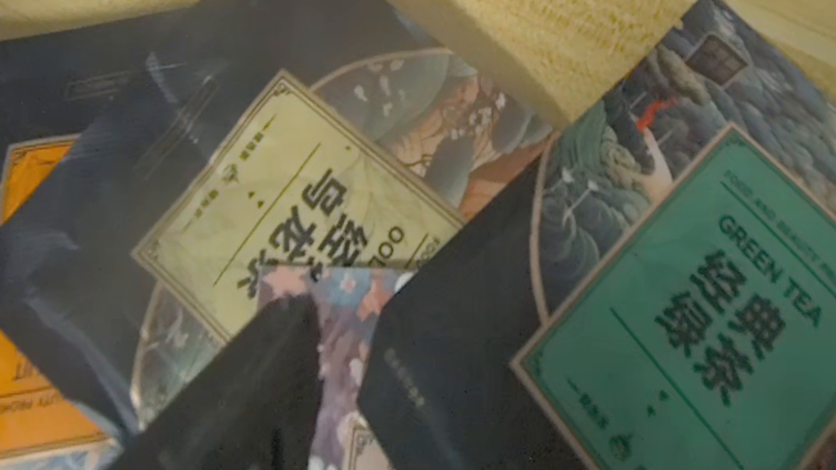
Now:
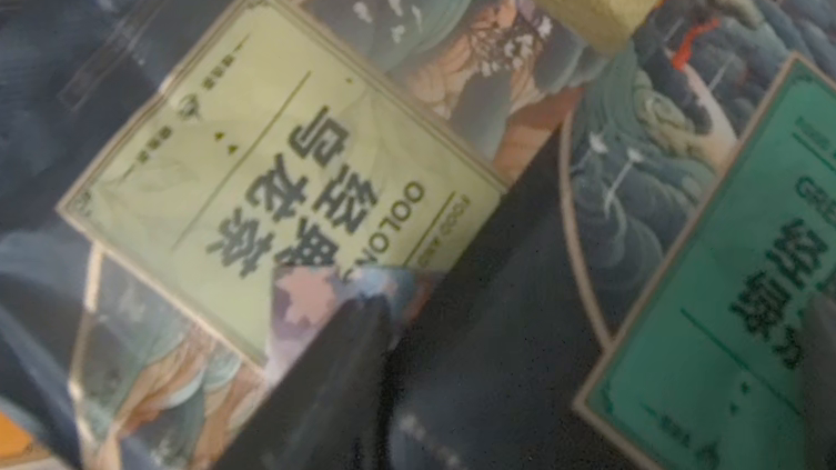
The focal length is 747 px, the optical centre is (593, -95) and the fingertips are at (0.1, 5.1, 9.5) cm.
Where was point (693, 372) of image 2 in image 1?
[616, 365]
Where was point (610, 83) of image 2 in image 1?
[582, 133]
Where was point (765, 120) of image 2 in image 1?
[698, 168]
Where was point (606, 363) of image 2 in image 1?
[542, 335]
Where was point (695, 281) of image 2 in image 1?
[625, 286]
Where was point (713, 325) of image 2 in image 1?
[638, 329]
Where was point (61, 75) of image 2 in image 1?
[136, 153]
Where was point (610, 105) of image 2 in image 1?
[580, 149]
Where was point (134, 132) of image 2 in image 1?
[192, 194]
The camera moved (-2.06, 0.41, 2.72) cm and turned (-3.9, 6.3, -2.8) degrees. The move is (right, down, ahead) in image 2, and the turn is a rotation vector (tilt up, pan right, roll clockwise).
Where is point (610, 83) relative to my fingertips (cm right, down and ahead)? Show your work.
Match in image 1: (582, 133)
Lens distortion: small
Corrected for the turn = (582, 133) rotated by (3.9, -6.3, 2.8) degrees = (491, 77)
Disparity in x = 491 - 610 = -119 px
Pixels from centre = 491 - 593 = -102 px
Depth = (focal length * move right - pixels from centre * move ahead) / disparity = (747 * (-2.06) - (-102) * 2.72) / (-119) = (-1538.82 - (-277.44)) / (-119) = -1261.38 / (-119) = 10.6 cm
Right of the camera = (x - centre x) * depth / focal length = (610 - 593) * 10.6 / 747 = 0.2 cm
Down from the camera = (y - centre y) * depth / focal length = (83 - (-95)) * 10.6 / 747 = 2.5 cm
From the fingertips = (right, down, depth) - fingertips = (0.2, 2.5, 10.6) - (0.1, 5.1, 9.5) = (0.1, -2.6, 1.1) cm
Between the fingers? no
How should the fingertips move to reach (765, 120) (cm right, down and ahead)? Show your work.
Match in image 1: (698, 168)
Lens distortion: small
Corrected for the turn = (698, 168) rotated by (3.9, -6.3, 2.8) degrees = (603, 113)
Disparity in x = 603 - 765 = -162 px
Pixels from centre = 603 - 593 = 10 px
Depth = (focal length * move right - pixels from centre * move ahead) / disparity = (747 * (-2.06) - 10 * 2.72) / (-162) = (-1538.82 - 27.2) / (-162) = -1566.02 / (-162) = 9.7 cm
Right of the camera ~ 2.2 cm
Down from the camera ~ 2.6 cm
From the fingertips = (right, down, depth) - fingertips = (2.2, 2.6, 9.7) - (0.1, 5.1, 9.5) = (2.1, -2.5, 0.2) cm
Between the fingers? no
